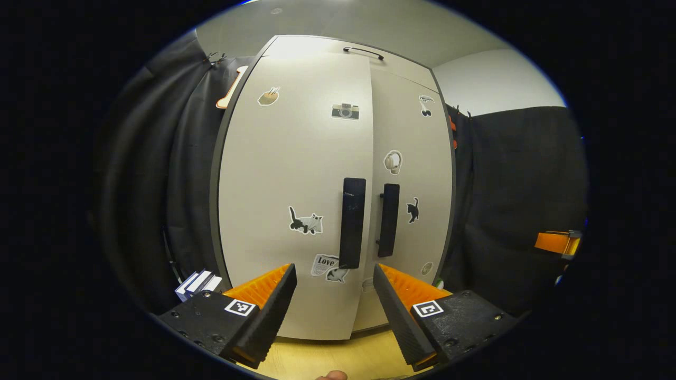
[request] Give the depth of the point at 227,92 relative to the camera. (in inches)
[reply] Roughly 22.3 in.
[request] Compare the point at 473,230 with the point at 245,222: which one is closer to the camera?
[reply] The point at 245,222 is closer to the camera.
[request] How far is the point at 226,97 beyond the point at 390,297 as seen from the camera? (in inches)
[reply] Looks like 18.5 in.
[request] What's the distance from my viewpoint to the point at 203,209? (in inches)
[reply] Approximately 22.2 in.
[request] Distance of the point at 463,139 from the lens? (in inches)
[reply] It's about 31.3 in away.
